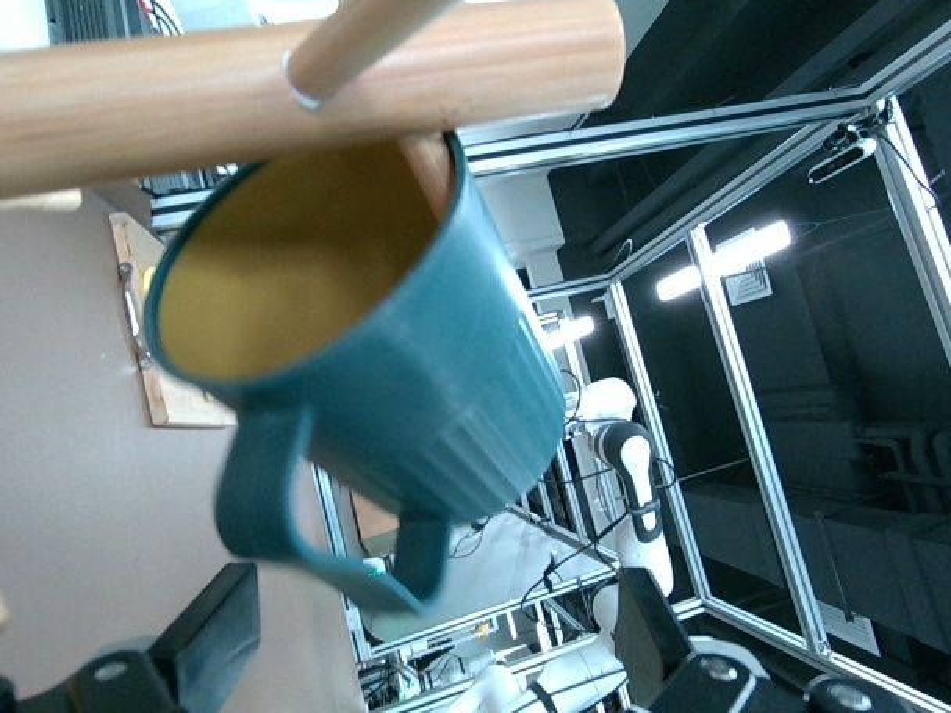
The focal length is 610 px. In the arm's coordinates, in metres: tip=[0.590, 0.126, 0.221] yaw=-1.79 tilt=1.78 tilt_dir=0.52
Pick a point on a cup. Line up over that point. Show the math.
Cup: pixel (382, 354)
Going straight down, the gripper lands at: (442, 573)
Offset right in the image ≈ -0.021 m
Offset up in the image ≈ -0.073 m (as if seen from straight overhead; perspective puts the point's pixel above the landing spot)
Image right, in the arm's axes = (cos(yaw), sin(yaw)) = (cos(-1.79), sin(-1.79)) = (-0.217, -0.976)
Image up, in the arm's axes = (-sin(yaw), cos(yaw)) = (0.976, -0.217)
Move = offset right × image right + offset up × image up = -0.021 × (-0.217, -0.976) + (-0.073) × (0.976, -0.217) = (-0.067, 0.036) m
Target = tip + move = (0.590, 0.126) + (-0.067, 0.036) = (0.523, 0.162) m
Distance to move = √((-0.067)² + 0.036²) = 0.076 m
Already lined up (within 0.02 m)? 0.076 ≥ 0.02, so no
